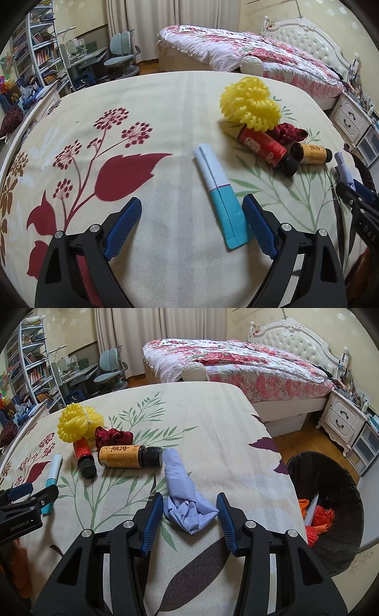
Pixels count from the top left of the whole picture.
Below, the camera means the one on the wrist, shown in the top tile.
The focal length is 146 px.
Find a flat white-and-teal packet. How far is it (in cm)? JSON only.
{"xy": [220, 194], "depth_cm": 11.2}
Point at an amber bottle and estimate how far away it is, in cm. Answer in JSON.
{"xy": [310, 154], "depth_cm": 12.1}
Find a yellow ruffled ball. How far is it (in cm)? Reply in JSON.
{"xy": [249, 106], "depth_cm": 11.6}
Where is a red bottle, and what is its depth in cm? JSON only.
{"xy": [263, 147], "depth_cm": 12.9}
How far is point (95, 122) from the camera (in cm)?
18.8
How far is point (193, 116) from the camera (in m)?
0.185
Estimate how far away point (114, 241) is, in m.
0.066
